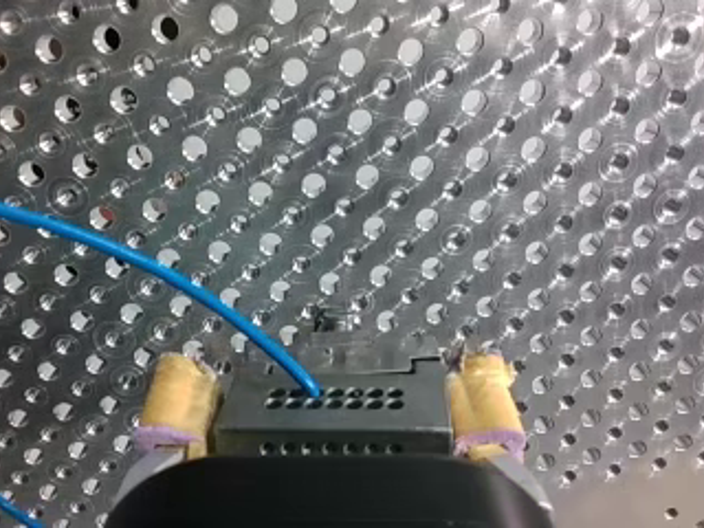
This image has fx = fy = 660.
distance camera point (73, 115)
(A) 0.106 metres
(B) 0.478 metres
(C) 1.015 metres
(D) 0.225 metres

(D) 0.225 metres

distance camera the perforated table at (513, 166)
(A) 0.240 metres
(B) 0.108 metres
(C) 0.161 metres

(A) 0.240 metres

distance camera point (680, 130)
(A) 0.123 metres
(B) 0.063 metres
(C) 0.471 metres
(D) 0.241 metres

(D) 0.241 metres

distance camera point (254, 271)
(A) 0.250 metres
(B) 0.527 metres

(A) 0.250 metres

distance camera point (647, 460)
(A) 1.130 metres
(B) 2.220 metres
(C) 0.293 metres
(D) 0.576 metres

(C) 0.293 metres

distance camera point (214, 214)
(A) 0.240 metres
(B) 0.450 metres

(A) 0.240 metres

